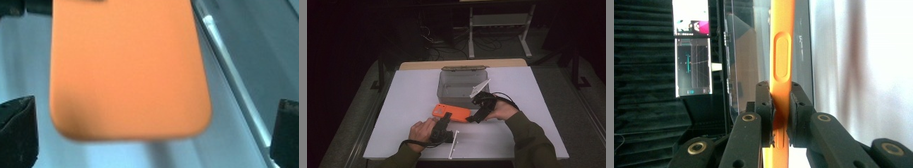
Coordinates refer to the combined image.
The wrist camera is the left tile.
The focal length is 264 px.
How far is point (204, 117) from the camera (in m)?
0.116
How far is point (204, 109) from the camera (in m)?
0.117
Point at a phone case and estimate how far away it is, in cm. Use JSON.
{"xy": [126, 52], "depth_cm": 12.1}
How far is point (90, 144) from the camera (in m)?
0.191
